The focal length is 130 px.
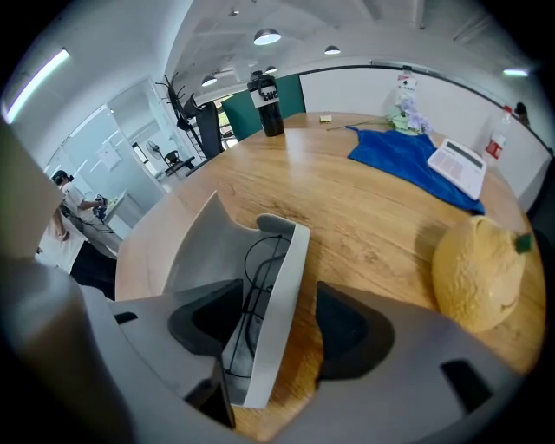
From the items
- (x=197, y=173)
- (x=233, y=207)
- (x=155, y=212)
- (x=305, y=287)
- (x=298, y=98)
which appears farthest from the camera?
(x=298, y=98)

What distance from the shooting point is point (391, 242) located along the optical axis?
4.24 inches

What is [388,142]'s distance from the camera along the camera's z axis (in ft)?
0.639

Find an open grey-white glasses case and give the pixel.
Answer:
(286, 260)

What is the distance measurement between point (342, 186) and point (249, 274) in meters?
0.167

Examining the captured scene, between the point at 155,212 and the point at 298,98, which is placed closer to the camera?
the point at 155,212

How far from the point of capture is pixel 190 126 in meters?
1.273

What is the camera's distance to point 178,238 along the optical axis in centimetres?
19.2

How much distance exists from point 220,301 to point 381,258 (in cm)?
13.7

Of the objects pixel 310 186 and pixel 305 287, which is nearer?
pixel 305 287

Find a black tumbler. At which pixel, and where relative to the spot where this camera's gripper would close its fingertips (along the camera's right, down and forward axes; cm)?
[266, 104], offset (-2.6, -39.2, 20.3)

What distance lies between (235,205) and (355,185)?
0.186 m

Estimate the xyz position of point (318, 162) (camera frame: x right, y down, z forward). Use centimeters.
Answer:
(7.5, -10.6, 22.4)

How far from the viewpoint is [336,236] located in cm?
13.0

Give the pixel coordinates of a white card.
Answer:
(463, 164)

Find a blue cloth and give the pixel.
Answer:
[408, 160]

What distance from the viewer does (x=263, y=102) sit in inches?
12.01

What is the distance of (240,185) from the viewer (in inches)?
9.45

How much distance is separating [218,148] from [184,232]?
101.2 centimetres

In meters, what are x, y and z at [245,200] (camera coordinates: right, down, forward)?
(-0.051, -0.030, 0.205)

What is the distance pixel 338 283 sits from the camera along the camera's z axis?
0.103m
